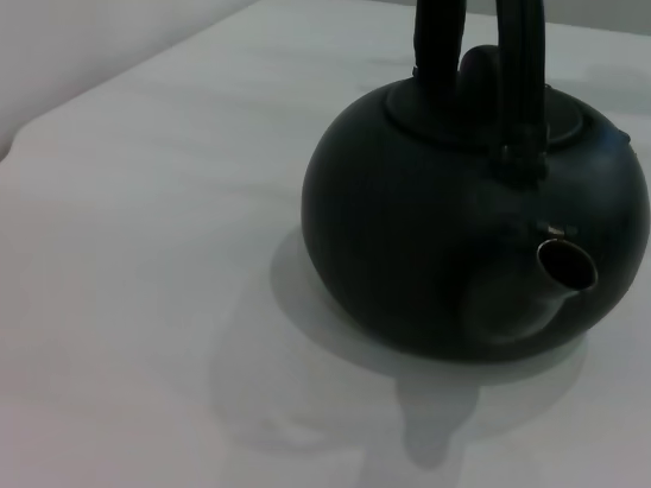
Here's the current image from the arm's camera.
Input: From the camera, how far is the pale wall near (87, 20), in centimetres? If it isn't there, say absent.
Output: Approximately 50.1 cm.
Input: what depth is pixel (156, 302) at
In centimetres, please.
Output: Approximately 31.4 cm.
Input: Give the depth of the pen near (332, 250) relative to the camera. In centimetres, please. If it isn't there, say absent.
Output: absent
